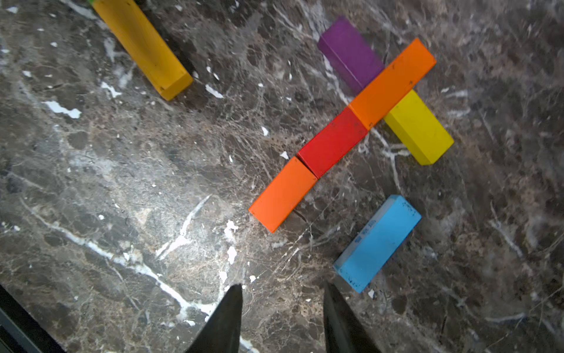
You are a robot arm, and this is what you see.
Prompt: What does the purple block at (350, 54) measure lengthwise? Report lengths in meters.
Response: 0.059 meters

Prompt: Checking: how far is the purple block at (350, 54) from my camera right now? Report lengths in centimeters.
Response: 17.8 centimeters

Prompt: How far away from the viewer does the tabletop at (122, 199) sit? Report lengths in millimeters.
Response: 180 millimeters

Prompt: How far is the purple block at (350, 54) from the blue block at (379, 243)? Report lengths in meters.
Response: 0.160 meters

